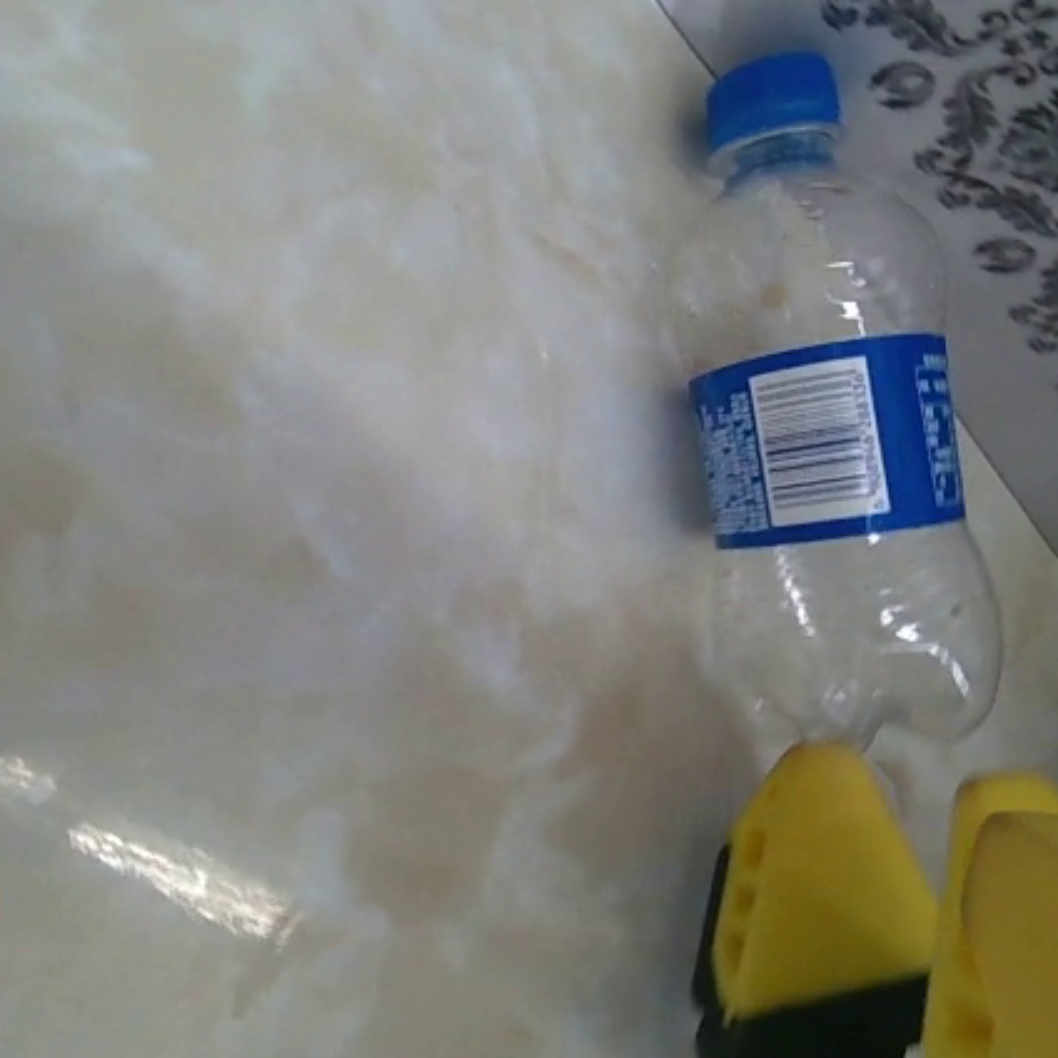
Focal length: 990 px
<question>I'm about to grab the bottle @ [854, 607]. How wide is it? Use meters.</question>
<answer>0.055</answer>
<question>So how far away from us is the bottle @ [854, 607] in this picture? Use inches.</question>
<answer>8.7</answer>
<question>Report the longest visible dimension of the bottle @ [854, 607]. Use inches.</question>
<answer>6.5</answer>
